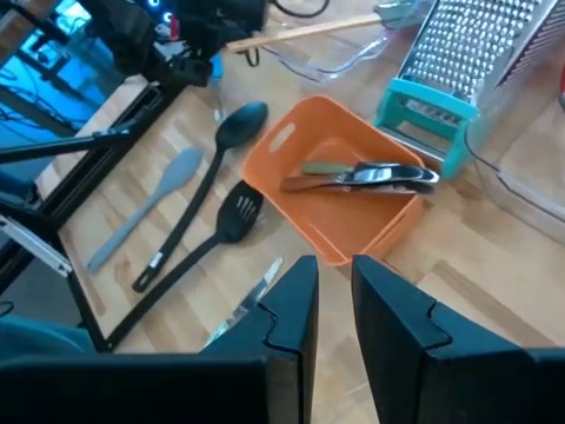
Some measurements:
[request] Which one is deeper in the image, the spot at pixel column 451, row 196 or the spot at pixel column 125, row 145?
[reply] spot at pixel column 125, row 145
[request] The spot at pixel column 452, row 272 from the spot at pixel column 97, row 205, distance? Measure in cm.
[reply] 62.7
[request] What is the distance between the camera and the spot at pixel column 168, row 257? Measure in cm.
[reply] 59.3
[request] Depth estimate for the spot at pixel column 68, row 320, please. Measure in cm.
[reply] 65.0
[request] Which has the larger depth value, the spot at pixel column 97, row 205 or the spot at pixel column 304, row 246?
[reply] spot at pixel column 97, row 205
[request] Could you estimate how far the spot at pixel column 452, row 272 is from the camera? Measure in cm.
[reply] 39.7
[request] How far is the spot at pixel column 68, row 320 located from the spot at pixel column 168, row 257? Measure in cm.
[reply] 21.9
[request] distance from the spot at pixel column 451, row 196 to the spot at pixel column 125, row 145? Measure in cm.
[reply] 59.2
